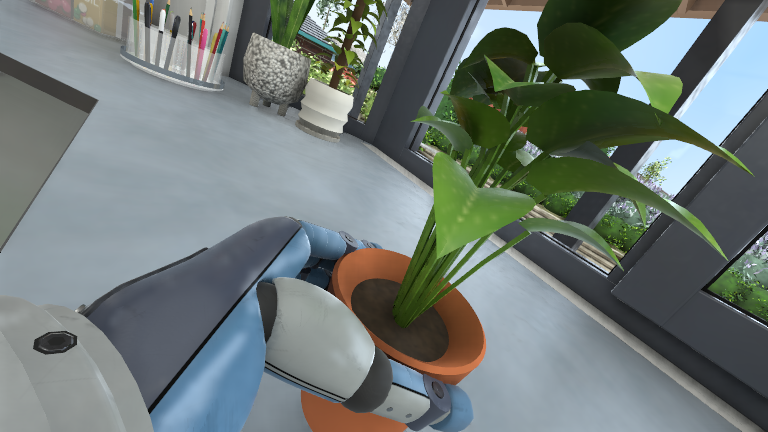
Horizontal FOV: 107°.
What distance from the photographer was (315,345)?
0.074 meters

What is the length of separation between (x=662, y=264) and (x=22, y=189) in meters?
1.335

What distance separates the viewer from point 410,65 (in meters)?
1.045

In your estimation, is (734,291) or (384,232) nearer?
(384,232)

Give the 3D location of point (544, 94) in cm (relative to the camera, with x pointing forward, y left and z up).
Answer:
(8.6, -4.8, 3.6)

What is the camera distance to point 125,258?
0.745 feet

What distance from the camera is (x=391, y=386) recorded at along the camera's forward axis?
88 millimetres

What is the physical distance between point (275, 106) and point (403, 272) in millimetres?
1074

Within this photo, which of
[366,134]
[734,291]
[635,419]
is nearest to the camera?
[635,419]

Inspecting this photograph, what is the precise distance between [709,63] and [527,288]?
1.882 metres

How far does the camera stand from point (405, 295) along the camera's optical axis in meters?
0.135

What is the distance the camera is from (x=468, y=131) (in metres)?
0.103

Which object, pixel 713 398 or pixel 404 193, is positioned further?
pixel 404 193

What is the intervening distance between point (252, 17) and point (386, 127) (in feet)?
2.197

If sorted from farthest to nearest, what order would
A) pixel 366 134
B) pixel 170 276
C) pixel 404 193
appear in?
pixel 366 134
pixel 404 193
pixel 170 276

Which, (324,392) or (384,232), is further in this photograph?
(384,232)

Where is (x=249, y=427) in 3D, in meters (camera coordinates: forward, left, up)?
(0.163, 0.076, -0.120)

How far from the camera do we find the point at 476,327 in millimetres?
142

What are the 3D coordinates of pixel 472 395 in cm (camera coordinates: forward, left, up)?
(25.0, -7.7, -15.6)

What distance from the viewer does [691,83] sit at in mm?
1484

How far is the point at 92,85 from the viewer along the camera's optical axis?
1.681ft

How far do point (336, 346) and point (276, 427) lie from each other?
0.450ft

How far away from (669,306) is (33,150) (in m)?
1.320
